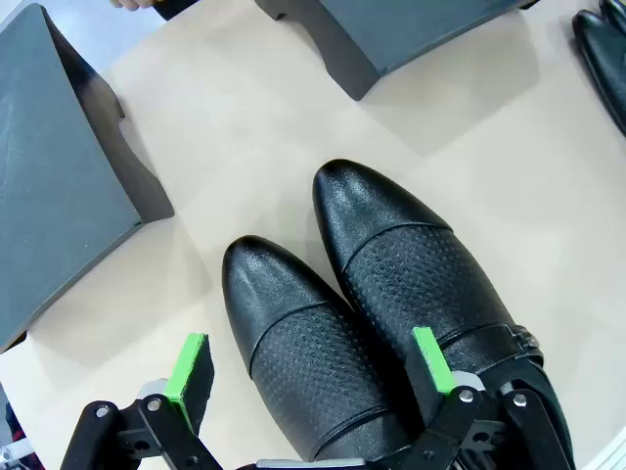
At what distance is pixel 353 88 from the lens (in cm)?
25.6

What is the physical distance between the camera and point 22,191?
0.20 metres

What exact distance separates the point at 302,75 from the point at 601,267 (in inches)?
12.11

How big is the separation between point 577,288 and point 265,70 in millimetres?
324

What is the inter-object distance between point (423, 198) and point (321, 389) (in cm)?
15.6

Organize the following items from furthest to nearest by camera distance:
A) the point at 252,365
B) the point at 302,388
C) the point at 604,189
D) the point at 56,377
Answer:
the point at 56,377 > the point at 604,189 > the point at 252,365 > the point at 302,388

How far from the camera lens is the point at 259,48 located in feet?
0.94

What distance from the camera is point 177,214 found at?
10.72 inches

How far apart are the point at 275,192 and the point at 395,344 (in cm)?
14.5

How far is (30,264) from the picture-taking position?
0.20 meters

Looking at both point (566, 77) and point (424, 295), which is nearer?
point (424, 295)

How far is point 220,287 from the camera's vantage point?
0.26 meters

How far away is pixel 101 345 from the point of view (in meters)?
0.27

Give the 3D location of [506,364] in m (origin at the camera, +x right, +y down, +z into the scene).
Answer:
(0.095, 0.060, 0.147)

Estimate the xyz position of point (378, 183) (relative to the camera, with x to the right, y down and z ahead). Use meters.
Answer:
(0.042, -0.036, 0.221)

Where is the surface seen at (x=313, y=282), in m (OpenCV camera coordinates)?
(0.001, 0.026, 0.219)

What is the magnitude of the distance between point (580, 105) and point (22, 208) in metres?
0.49

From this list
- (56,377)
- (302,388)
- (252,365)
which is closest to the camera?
(302,388)

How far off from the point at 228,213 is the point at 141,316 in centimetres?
11.3

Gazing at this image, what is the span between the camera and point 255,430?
0.25m

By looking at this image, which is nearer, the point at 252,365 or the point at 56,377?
the point at 252,365

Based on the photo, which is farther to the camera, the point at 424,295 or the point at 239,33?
the point at 239,33

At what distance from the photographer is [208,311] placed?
260 mm
